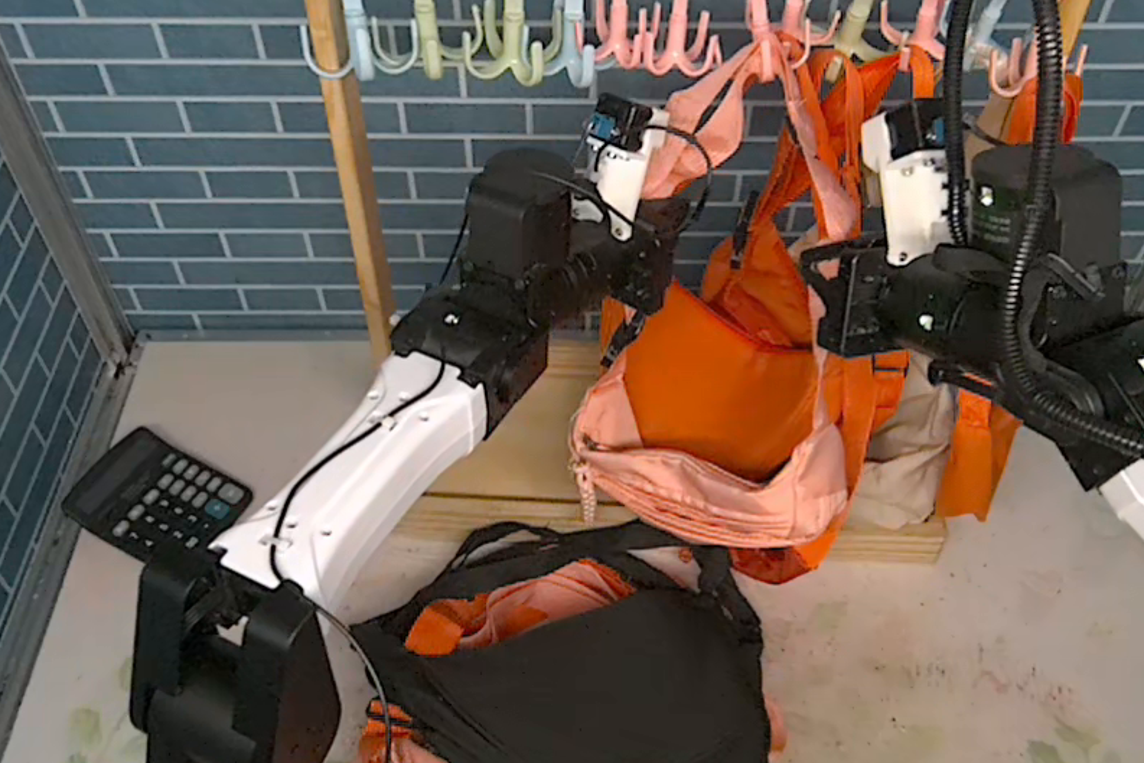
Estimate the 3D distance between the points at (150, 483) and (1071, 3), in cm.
91.0
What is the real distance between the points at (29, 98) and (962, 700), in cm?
104.4
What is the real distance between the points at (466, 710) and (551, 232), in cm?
35.3
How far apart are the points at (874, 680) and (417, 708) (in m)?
0.431
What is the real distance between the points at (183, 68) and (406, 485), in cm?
61.6
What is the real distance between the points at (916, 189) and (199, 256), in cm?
84.3
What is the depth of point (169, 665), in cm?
53.1
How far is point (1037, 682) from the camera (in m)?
0.968
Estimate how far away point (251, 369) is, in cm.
124.1
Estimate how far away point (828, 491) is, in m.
0.796
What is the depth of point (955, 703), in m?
0.956
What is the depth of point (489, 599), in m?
0.945
